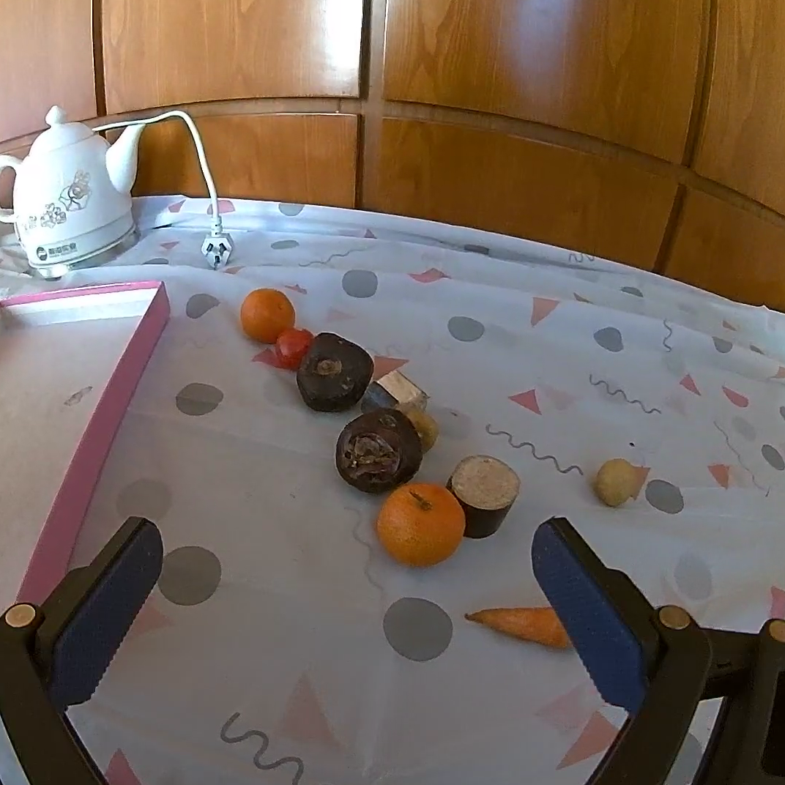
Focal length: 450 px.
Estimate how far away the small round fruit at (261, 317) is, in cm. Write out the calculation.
Real size: about 3.9 cm
Endpoints: (244, 332), (286, 297)
Apparent size = sqrt((286 - 244)^2 + (332 - 297)^2) = 55 px
Distance from the camera = focal length * real size / apparent size = 450 * 3.9 / 55 = 31.9 cm
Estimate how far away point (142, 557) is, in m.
0.094
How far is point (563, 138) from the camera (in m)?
0.404
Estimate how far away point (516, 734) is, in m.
0.129
